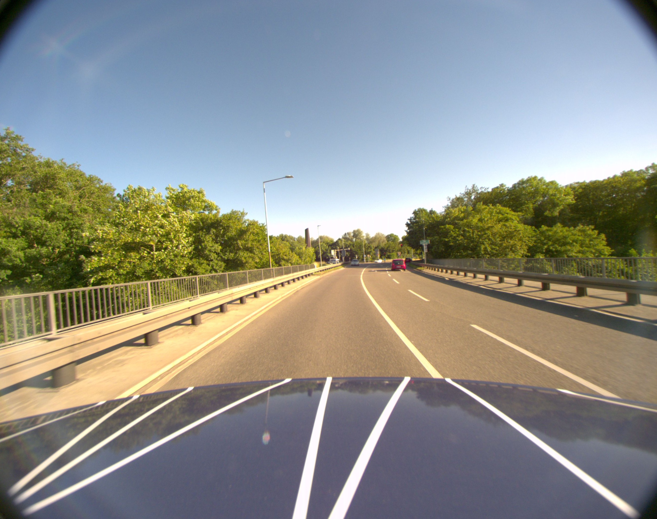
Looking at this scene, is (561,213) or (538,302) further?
(561,213)

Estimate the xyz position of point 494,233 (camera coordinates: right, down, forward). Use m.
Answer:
(22.29, -3.82, 31.32)

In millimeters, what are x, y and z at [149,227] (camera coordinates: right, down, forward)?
(-12260, -2341, 15692)

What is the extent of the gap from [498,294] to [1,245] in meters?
36.3

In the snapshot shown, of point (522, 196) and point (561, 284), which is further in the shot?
point (522, 196)

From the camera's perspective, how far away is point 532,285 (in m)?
9.89

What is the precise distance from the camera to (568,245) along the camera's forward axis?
32477mm

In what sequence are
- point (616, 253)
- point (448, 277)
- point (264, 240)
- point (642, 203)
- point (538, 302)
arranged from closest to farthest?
point (538, 302), point (448, 277), point (264, 240), point (616, 253), point (642, 203)

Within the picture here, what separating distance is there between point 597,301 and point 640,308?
87 cm

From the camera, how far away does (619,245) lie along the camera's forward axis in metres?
39.2

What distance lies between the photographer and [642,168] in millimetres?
47786

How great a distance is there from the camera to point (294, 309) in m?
7.98

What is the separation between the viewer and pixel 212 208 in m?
22.5

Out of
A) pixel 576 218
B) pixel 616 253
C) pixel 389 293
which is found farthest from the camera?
pixel 576 218

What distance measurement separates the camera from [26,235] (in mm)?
22194

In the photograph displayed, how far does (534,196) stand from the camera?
2021 inches

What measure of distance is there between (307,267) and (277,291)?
62.6ft

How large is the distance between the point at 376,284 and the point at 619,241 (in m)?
55.9

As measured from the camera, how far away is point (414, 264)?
36.6m

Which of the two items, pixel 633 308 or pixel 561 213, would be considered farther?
pixel 561 213

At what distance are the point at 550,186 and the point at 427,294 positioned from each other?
56.2 m

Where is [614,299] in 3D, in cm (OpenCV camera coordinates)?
(842, 110, 684)

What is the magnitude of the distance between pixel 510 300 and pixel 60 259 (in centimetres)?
3911
